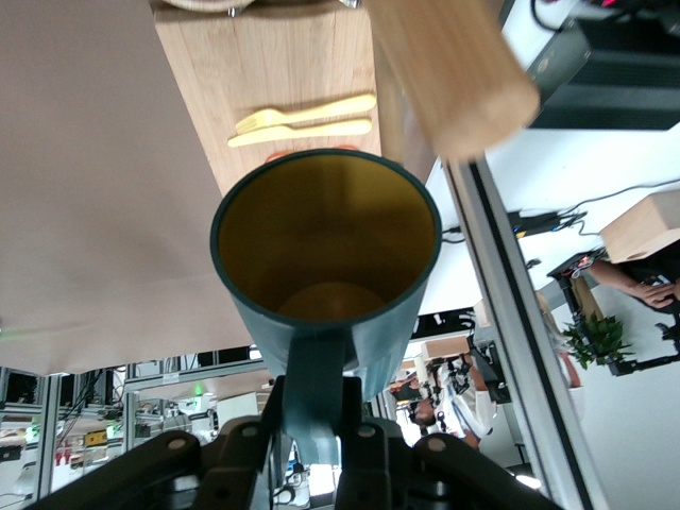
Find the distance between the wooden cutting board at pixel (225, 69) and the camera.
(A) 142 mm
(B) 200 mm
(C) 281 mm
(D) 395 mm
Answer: D
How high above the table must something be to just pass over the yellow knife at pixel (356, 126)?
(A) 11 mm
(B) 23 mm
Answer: B
